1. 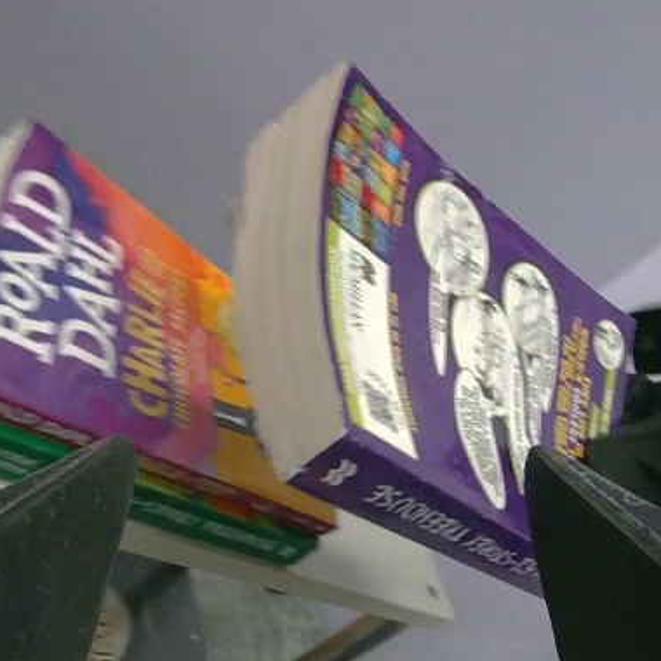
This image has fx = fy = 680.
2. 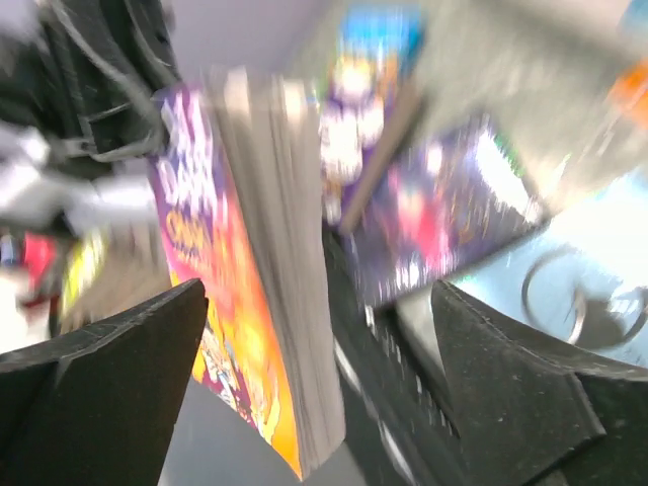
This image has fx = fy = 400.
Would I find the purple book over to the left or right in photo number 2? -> Right
